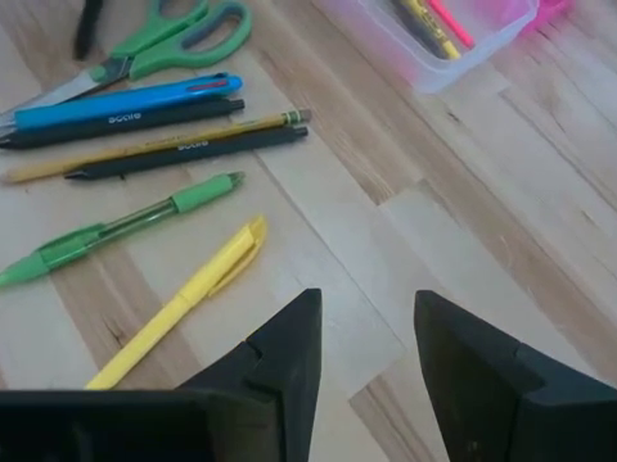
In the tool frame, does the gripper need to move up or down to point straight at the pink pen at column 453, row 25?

Up.

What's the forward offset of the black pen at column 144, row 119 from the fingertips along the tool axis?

~6.6 inches.

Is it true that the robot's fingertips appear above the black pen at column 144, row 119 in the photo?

Nope.

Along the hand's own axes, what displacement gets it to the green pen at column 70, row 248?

5.7 inches to the left, 1.0 inches down, 4.0 inches forward.

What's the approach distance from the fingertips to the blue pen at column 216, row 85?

~7.6 inches.

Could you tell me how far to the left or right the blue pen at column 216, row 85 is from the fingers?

3.3 inches to the left.

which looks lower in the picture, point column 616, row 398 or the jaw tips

Point column 616, row 398.

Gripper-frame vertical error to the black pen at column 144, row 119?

1.3 inches up.

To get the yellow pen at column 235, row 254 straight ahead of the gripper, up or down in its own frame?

Down.

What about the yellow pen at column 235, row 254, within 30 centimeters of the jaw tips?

Yep.

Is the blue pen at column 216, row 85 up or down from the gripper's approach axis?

Up.

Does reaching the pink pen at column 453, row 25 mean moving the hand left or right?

Right.

